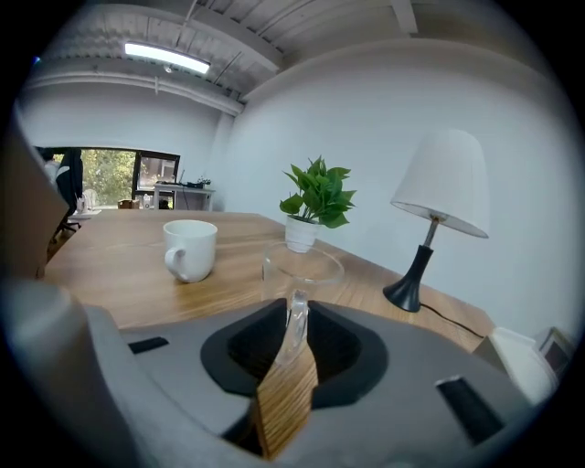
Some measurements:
<question>In this photo, does the surface at [248, 124] lie less than 440 cm from the point the shot was taken from?
a: No b: Yes</question>
<answer>b</answer>
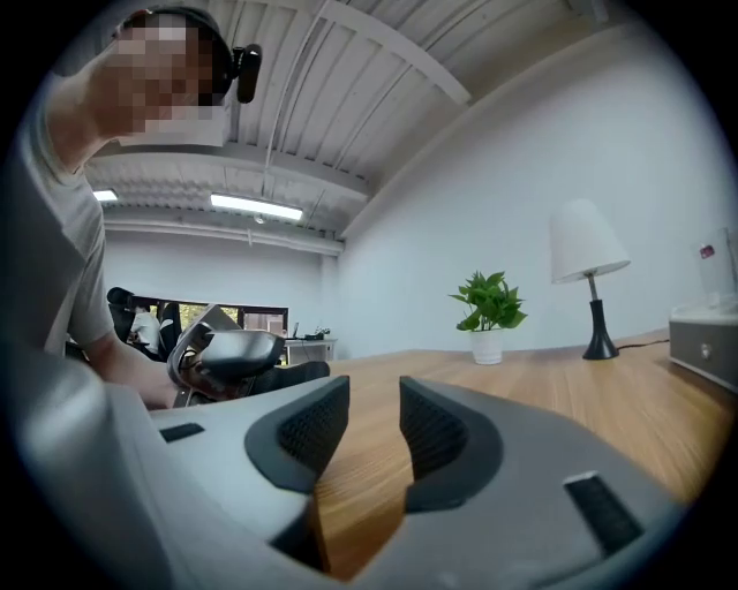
<question>In this photo, does the surface at [271, 210] lie less than 300 cm from the point the shot was taken from?
a: No b: Yes</question>
<answer>b</answer>
